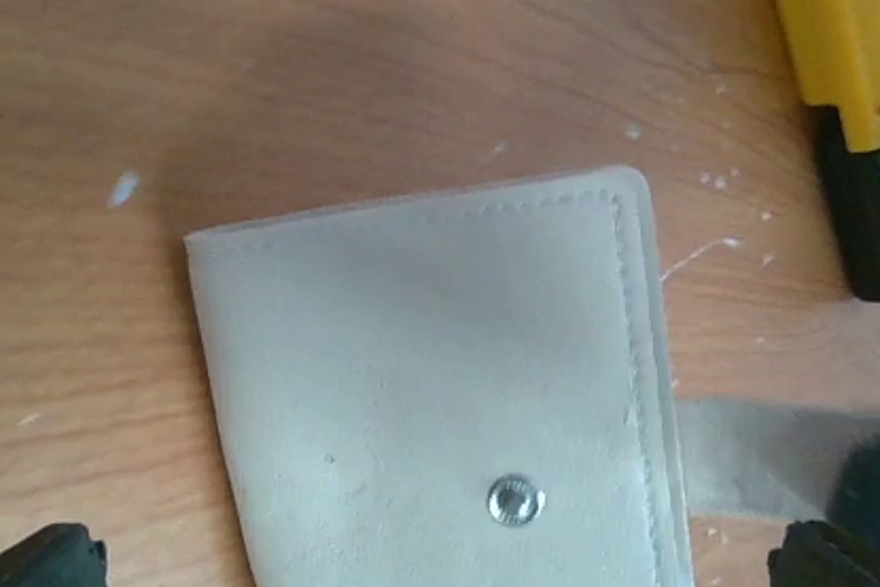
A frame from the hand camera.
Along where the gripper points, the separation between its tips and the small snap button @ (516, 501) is 38 mm.
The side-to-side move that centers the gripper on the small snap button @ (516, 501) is 14 mm to the right.
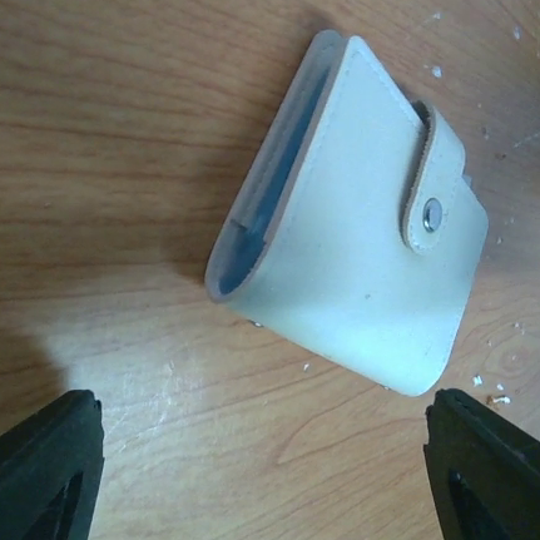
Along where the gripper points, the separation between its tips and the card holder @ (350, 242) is 42 mm.
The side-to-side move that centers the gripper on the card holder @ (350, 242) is 22 mm to the right.
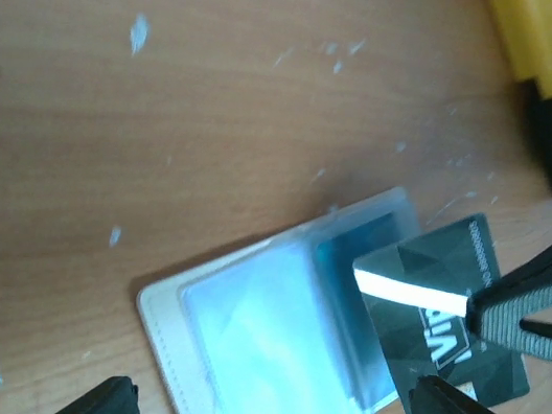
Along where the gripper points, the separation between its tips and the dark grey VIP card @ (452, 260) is 73 mm.
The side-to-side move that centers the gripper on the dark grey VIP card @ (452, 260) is 71 mm to the right.
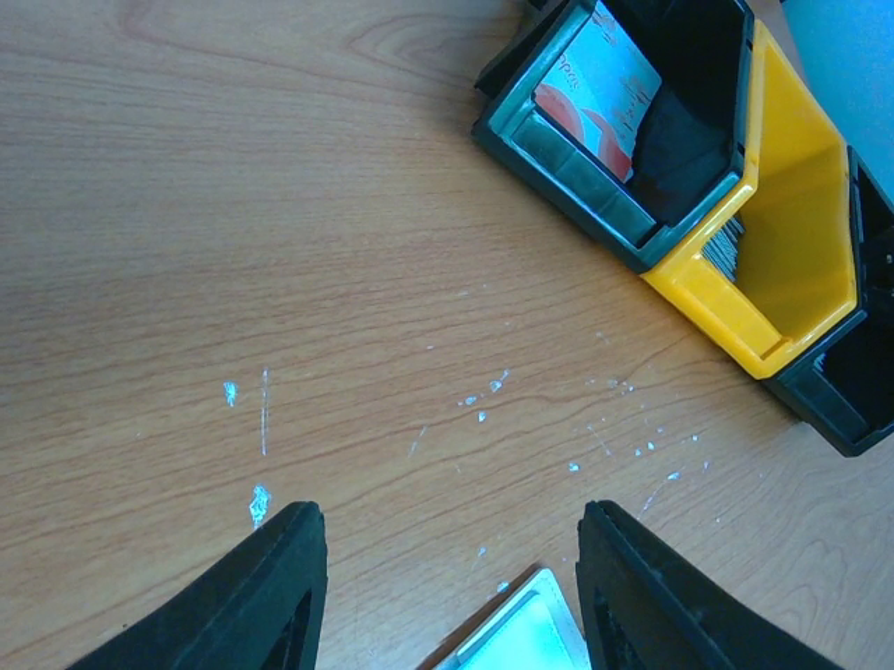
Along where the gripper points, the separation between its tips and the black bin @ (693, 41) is 315 mm.
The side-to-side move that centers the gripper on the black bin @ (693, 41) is 152 mm to the right.
